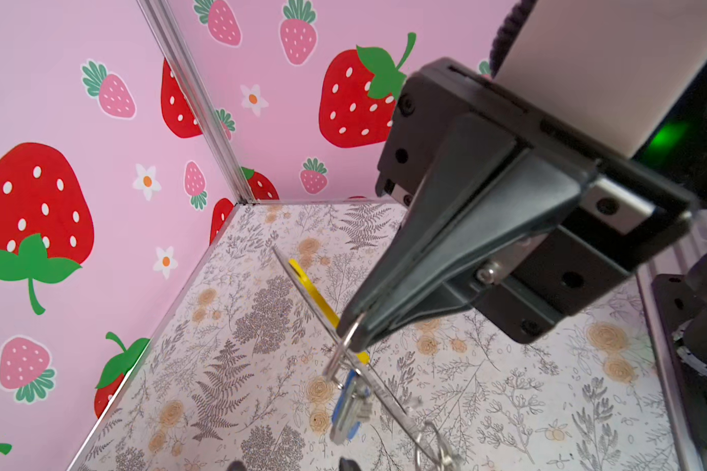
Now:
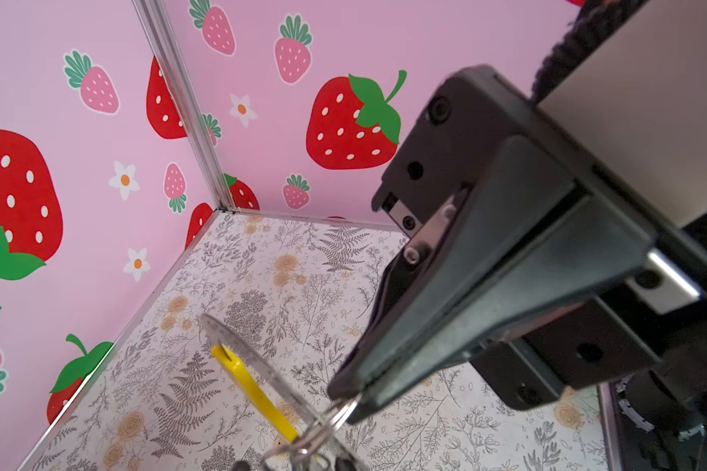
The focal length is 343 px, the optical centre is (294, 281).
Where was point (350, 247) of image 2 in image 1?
[372, 224]
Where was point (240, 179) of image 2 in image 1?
[257, 170]
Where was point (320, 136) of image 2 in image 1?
[333, 114]
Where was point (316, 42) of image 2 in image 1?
[320, 18]
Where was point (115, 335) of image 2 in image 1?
[151, 331]
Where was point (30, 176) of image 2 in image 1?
[60, 184]
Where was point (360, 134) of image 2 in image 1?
[373, 107]
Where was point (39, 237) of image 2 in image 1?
[73, 241]
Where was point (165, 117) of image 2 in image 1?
[180, 117]
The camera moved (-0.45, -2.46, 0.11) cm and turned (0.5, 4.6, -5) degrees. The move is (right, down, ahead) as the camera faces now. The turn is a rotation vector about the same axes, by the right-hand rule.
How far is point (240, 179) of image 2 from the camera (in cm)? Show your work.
In image 1: (257, 170)
Lens distortion: small, but non-square pixels can throw off triangulation
Estimated depth ≈ 82.9 cm
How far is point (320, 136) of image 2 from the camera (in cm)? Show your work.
In image 1: (333, 114)
Lens distortion: small, but non-square pixels can throw off triangulation
Estimated depth ≈ 66.8 cm
